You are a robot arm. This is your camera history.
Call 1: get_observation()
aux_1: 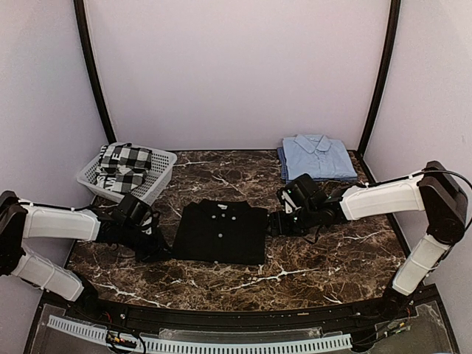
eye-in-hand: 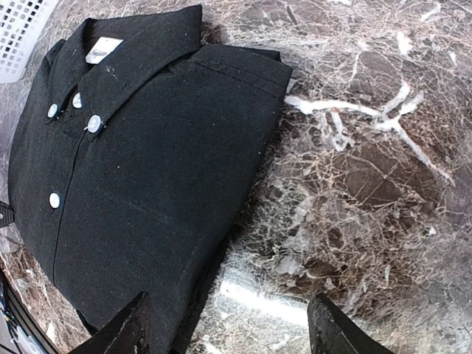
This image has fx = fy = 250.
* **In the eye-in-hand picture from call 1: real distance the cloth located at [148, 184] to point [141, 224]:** 0.02 m.
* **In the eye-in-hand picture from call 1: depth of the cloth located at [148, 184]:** 0.13 m.
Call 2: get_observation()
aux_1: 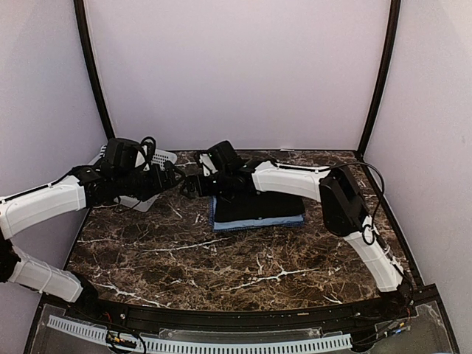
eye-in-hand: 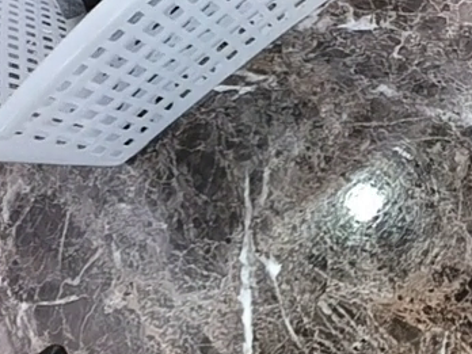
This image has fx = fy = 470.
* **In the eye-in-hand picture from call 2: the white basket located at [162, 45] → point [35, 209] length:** 0.19 m.
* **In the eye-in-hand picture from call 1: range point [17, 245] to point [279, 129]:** 0.38 m.
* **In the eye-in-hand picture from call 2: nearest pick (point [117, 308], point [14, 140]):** Point [14, 140].
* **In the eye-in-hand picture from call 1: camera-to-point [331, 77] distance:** 0.12 m.
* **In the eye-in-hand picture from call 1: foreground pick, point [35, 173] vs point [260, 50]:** Point [260, 50].
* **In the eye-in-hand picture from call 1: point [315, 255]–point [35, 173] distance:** 0.23 m.
